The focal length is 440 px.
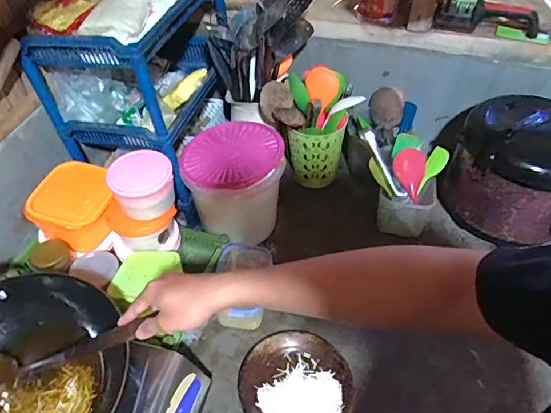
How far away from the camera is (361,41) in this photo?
1.023 metres

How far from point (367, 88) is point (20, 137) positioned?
776mm

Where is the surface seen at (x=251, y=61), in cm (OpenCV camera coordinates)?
(-5.3, -31.7, 95.4)

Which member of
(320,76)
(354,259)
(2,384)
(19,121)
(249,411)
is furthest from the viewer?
(320,76)

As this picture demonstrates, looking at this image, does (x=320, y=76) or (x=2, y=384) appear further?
(x=320, y=76)

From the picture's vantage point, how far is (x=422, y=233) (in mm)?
998

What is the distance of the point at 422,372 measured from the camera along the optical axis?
0.797m

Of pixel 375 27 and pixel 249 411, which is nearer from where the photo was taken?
pixel 249 411

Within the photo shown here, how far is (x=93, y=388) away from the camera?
23.91 inches

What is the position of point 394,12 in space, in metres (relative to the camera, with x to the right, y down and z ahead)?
(0.261, -0.425, 0.962)

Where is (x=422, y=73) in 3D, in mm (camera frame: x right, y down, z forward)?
(341, -310, 1028)

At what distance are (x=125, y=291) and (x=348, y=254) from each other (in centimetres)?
45.2

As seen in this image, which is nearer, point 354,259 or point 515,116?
point 354,259

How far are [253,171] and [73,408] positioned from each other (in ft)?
1.581

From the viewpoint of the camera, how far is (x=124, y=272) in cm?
77.9

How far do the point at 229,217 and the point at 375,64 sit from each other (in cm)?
50.1

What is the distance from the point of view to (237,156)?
88.7 centimetres

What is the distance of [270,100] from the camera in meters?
0.926

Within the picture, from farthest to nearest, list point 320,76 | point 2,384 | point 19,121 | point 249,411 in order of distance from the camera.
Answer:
point 320,76, point 19,121, point 249,411, point 2,384

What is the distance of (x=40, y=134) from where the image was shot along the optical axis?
874mm

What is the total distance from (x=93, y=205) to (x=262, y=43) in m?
0.450

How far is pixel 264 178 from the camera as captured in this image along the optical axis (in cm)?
85.5

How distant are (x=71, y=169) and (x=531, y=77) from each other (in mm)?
998
